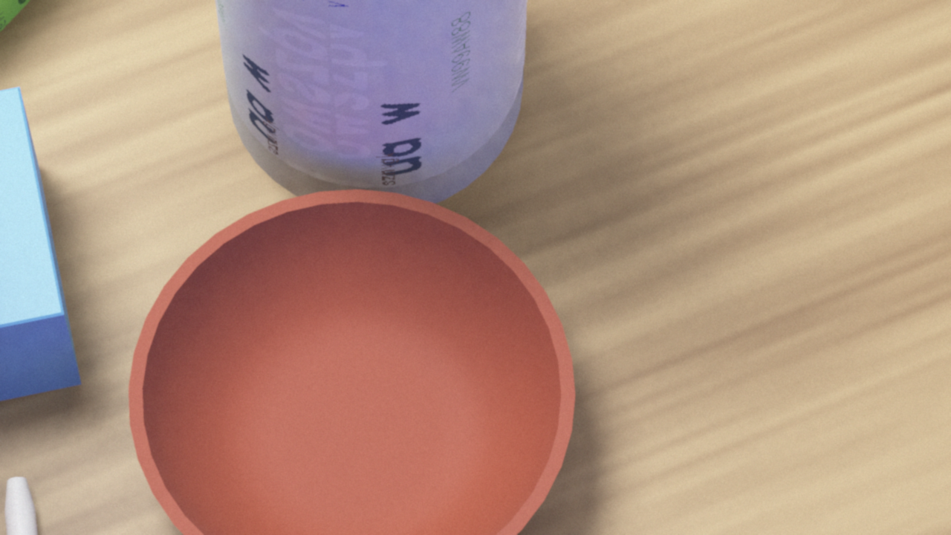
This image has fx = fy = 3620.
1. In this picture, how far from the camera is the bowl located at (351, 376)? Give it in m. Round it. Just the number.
0.80
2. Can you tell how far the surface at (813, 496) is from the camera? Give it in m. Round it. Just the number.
0.79
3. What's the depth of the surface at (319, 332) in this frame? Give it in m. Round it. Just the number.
0.80
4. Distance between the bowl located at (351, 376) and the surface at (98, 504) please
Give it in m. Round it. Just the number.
0.06
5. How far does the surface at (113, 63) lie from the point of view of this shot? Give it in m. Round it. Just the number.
0.84
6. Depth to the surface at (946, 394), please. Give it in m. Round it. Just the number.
0.80
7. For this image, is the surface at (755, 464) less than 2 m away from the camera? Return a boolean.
True
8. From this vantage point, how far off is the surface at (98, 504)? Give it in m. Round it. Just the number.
0.79
